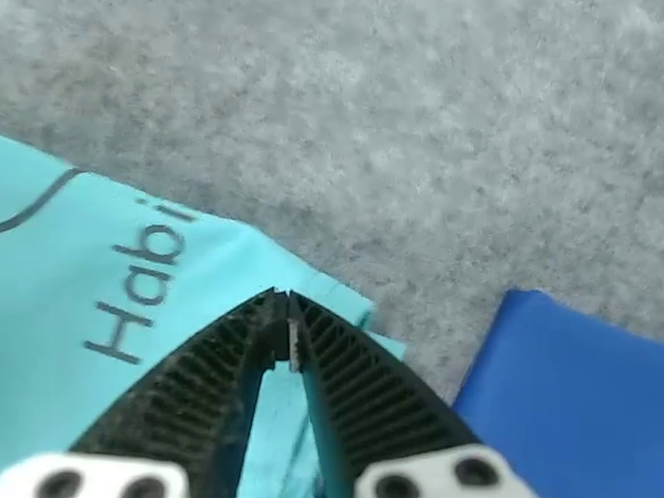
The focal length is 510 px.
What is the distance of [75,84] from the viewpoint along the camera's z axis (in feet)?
0.525

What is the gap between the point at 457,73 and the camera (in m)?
0.168

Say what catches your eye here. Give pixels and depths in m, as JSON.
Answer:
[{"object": "blue shirt", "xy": [578, 402], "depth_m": 0.177}]

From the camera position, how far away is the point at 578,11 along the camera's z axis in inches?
6.56

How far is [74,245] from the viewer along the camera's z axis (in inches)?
6.42

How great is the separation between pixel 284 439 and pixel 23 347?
89 mm

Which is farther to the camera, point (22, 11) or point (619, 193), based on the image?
point (619, 193)

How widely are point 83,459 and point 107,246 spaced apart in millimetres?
99

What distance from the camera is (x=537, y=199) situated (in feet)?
0.584

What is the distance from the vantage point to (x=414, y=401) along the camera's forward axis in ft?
0.312

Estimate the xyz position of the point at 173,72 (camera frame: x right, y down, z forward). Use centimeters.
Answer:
(-5.0, -5.6, 16.1)

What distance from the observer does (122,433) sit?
0.086 meters

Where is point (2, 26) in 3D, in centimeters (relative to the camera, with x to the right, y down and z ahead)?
(-10.2, -6.9, 15.5)

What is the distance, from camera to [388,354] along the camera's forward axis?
108 mm

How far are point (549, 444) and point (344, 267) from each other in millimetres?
93

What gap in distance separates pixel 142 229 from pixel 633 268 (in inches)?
6.68
